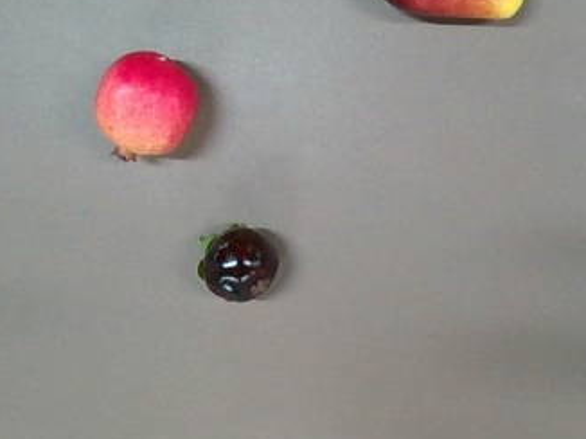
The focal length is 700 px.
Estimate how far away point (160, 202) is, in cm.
59.4
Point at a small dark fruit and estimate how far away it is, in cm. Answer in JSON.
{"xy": [238, 265], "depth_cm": 55.2}
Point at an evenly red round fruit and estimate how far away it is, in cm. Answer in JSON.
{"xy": [146, 94], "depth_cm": 51.5}
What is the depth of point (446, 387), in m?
0.611
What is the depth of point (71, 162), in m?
0.592
